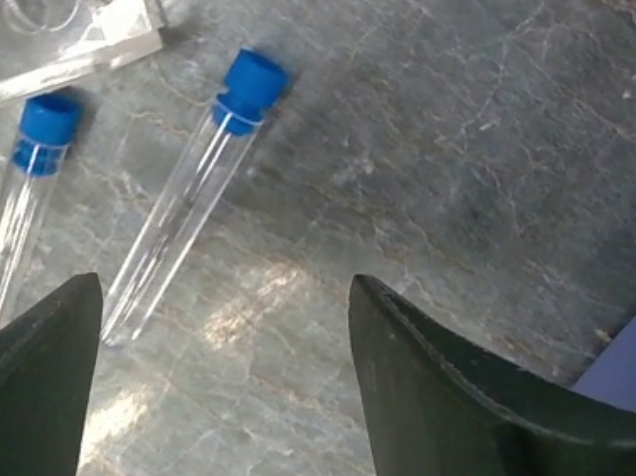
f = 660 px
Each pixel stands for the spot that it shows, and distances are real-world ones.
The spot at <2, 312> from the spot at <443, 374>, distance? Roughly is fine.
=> 141 millimeters
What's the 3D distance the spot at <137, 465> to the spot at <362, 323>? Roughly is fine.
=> Roughly 103 millimeters in a straight line.
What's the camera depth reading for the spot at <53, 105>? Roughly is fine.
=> Depth: 150 millimeters.
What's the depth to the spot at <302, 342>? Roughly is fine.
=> 178 millimeters, roughly.
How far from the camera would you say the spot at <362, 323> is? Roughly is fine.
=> Roughly 137 millimeters from the viewpoint.
